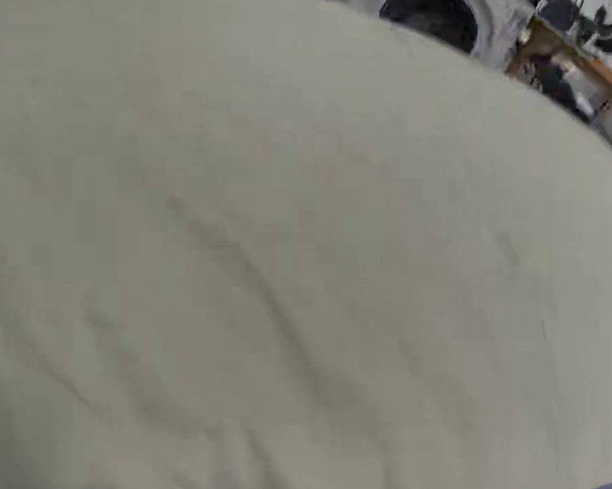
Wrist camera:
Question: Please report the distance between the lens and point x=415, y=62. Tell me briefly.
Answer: The camera sees point x=415, y=62 at a depth of 52.6 centimetres.

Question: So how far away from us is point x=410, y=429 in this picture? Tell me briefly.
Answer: From the lens, point x=410, y=429 is about 16.3 centimetres away.

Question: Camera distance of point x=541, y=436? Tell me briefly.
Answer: Point x=541, y=436 sits 19.4 centimetres from the camera.

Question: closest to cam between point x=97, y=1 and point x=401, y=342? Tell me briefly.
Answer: Between point x=97, y=1 and point x=401, y=342, the one more in the foreground is point x=401, y=342.

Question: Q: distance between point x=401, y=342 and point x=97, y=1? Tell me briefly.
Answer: The Euclidean distance from point x=401, y=342 to point x=97, y=1 measures 45.5 centimetres.

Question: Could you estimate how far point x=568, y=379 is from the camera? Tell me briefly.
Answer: In camera coordinates, point x=568, y=379 has a depth of 23.4 centimetres.

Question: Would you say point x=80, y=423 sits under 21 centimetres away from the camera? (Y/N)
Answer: Y.

